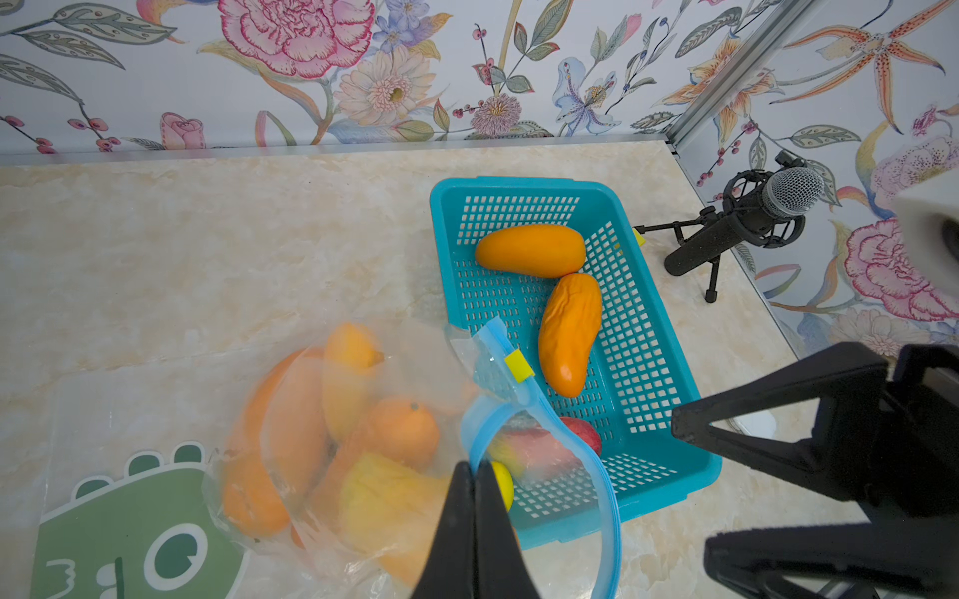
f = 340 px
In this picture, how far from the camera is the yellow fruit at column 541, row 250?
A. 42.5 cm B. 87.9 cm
A

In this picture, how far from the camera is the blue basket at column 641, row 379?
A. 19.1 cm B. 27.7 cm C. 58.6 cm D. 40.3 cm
D

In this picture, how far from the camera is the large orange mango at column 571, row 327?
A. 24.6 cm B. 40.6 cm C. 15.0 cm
B

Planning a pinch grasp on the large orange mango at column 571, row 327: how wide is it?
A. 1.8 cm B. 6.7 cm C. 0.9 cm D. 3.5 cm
B

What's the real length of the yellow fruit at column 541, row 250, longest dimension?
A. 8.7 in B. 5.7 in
B

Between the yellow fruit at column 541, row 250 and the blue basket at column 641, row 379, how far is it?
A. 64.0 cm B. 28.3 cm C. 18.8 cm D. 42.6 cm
C

